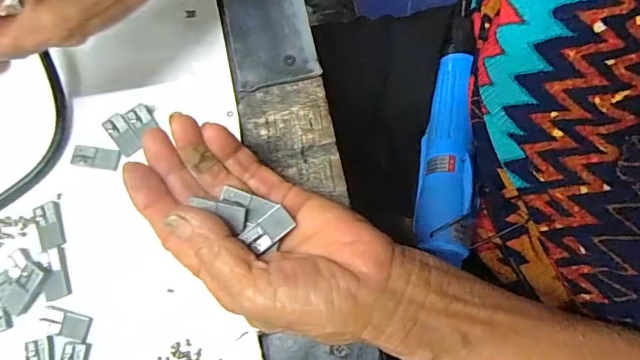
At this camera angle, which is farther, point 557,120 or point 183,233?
point 557,120

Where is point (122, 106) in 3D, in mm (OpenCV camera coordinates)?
(-123, -46, 274)

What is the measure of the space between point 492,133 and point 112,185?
22.5cm

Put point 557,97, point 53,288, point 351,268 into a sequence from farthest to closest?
point 53,288
point 557,97
point 351,268

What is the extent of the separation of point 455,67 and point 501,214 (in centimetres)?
11.5

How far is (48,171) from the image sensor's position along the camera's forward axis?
265 millimetres

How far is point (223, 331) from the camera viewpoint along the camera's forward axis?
230mm

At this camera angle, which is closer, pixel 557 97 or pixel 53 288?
pixel 557 97

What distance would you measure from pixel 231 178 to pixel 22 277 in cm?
13.1

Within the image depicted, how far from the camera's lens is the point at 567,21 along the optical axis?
0.210 meters

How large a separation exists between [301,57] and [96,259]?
0.167 meters

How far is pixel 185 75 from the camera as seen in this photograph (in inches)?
11.07

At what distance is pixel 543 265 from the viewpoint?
10.50 inches

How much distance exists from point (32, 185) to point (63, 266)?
57 mm

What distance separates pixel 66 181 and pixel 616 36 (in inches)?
11.64

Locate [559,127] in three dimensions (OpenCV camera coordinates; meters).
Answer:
(0.121, -0.026, 0.222)

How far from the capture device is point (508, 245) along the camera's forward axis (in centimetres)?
28.3

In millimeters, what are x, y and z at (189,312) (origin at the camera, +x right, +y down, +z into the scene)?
(-69, 70, 233)

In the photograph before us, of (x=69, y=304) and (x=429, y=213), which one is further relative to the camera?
(x=429, y=213)

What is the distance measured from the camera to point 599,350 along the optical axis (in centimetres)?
19.7

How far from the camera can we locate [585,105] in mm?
208

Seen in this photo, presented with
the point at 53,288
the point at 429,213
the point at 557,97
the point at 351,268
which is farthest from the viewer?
the point at 429,213

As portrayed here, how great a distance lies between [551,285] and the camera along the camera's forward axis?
264mm
